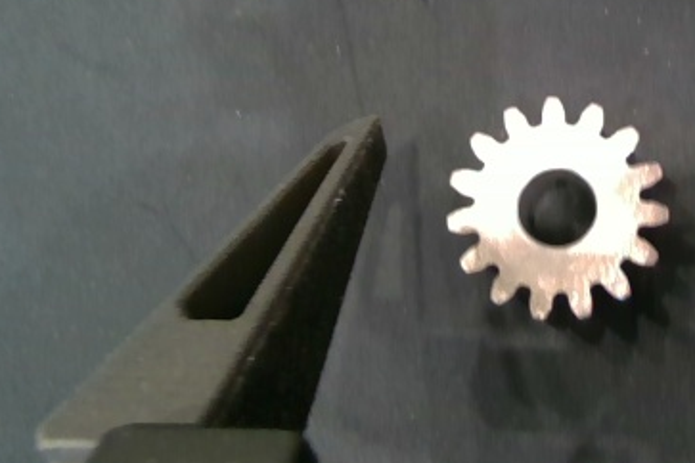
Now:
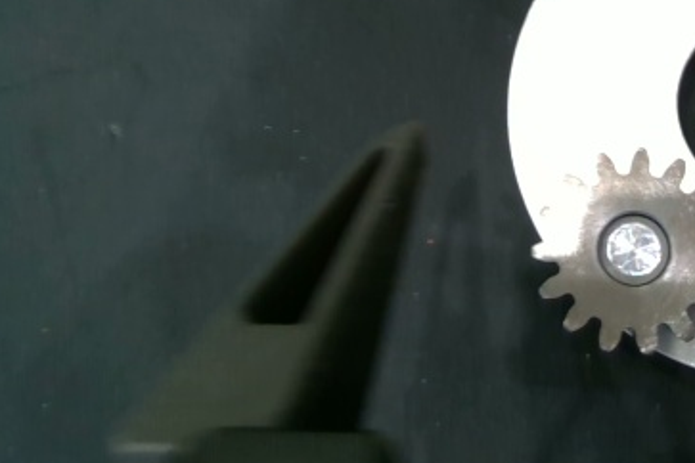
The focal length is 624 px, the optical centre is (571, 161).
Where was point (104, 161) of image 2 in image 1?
[409, 24]
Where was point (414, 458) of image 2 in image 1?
out of view
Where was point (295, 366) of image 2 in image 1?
on the gripper
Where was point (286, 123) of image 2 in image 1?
[627, 9]
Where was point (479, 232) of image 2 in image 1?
out of view
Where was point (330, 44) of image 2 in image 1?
out of view
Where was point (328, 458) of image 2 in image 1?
on the gripper
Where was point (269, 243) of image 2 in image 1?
hidden
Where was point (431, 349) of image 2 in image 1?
out of view
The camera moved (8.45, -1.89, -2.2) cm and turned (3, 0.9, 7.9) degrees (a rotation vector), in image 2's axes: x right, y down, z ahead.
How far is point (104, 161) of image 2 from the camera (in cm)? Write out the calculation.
Match in image 1: (409, 24)
Lens distortion: too large to triangulate
Depth by eye ≈ 16.9 cm
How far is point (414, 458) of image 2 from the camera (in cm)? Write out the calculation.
Match in image 1: out of view, so can't triangulate
Depth by eye ≈ 15.5 cm
